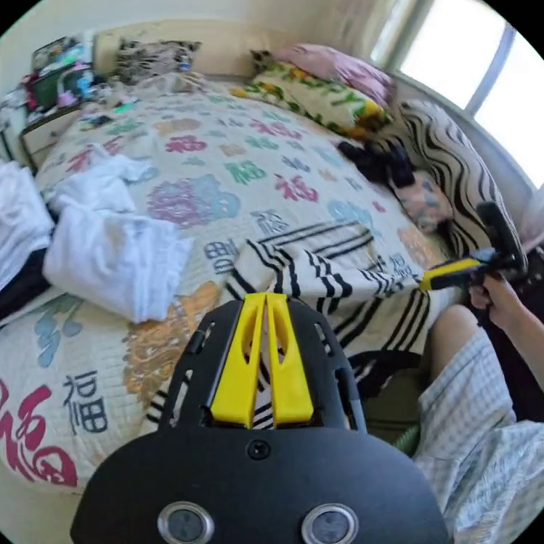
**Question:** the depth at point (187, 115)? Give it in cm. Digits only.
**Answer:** 58.5

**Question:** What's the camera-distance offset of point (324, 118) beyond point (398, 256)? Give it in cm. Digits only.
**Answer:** 39.4

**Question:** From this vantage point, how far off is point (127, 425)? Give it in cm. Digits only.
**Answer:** 14.6

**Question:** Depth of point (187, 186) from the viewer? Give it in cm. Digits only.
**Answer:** 36.3

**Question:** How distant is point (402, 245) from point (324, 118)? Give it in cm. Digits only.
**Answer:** 77.6

